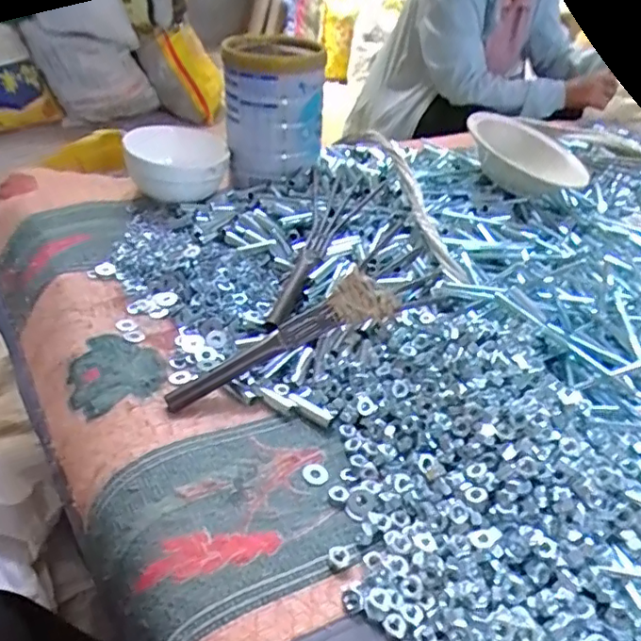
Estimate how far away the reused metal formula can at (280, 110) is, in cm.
77.1
